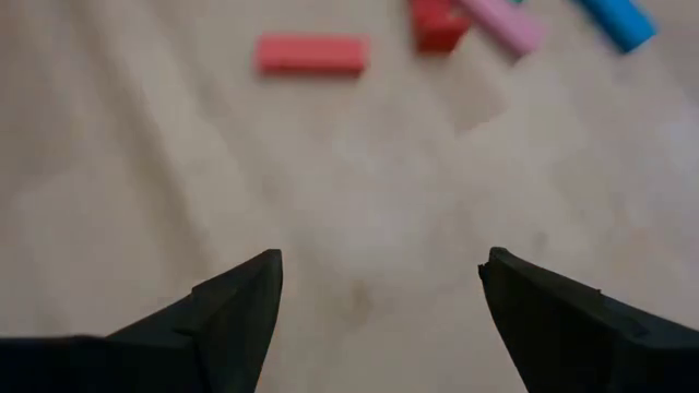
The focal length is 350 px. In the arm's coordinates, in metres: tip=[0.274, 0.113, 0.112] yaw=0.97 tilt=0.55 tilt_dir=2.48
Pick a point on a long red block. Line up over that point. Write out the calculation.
Long red block: pixel (311, 55)
Where the gripper would land: (361, 263)
Offset right in the picture: about -0.035 m
Offset up in the picture: about 0.142 m
Picture right, in the arm's axes = (cos(yaw), sin(yaw)) = (cos(0.97), sin(0.97)) = (0.565, 0.825)
Picture up, in the arm's axes = (-sin(yaw), cos(yaw)) = (-0.825, 0.565)
Move = offset right * picture right + offset up * picture up = -0.035 * (0.565, 0.825) + 0.142 * (-0.825, 0.565) = (-0.137, 0.051) m
Goal = tip + move = (0.274, 0.113) + (-0.137, 0.051) = (0.137, 0.164) m
Length of the move = sqrt((-0.137)^2 + 0.051^2) = 0.146 m
Already lined up (within 0.02 m)? 0.146 >= 0.02, so no
